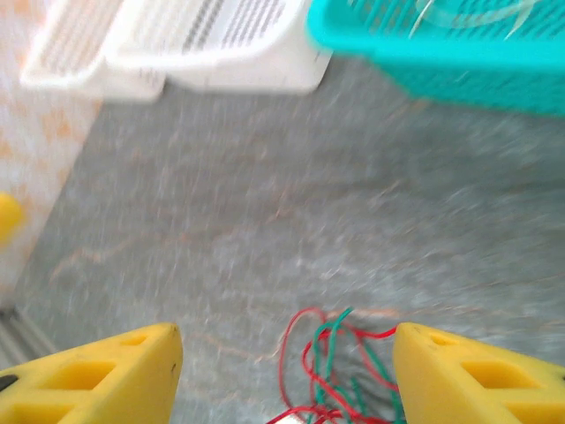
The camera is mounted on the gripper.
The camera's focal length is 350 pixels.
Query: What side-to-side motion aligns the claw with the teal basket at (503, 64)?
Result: Right by 94 mm.
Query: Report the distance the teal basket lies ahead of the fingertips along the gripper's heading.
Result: 92 mm.
